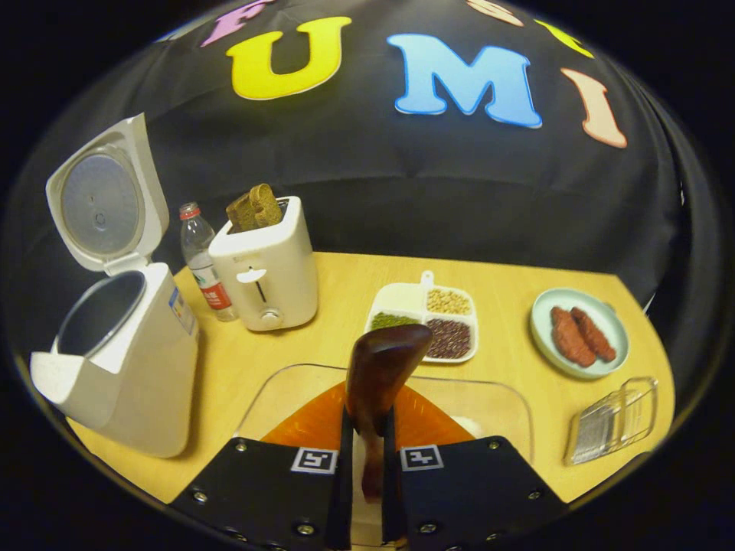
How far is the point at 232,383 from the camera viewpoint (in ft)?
0.86

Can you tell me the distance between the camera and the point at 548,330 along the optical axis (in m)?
0.30

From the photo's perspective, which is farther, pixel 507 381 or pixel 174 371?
pixel 507 381

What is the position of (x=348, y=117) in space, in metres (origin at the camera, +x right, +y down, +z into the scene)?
(-0.040, -0.386, 0.424)

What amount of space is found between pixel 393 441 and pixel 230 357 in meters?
0.32

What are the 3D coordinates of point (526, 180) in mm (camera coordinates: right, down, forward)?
(370, -254, 443)

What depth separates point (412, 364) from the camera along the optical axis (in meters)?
0.08

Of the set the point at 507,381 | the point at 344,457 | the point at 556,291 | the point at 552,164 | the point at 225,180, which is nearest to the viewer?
the point at 344,457

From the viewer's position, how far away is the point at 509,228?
0.52 metres

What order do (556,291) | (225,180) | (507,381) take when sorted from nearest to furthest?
(507,381), (556,291), (225,180)

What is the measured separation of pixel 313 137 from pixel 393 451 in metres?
0.59

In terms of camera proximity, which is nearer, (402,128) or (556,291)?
(556,291)

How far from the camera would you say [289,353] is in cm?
31.3

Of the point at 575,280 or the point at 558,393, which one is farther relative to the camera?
the point at 575,280

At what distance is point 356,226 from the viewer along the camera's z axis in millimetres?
577

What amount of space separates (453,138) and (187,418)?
0.70 m

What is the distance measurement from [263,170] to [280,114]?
0.536 feet

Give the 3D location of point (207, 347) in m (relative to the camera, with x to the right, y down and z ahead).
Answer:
(-0.254, 0.128, 0.315)

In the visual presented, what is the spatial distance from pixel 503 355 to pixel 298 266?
1.015 feet

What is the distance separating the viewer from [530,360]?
268 mm

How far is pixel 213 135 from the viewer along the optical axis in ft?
1.42

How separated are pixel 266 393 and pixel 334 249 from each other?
0.44 m

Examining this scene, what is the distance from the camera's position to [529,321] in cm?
33.3
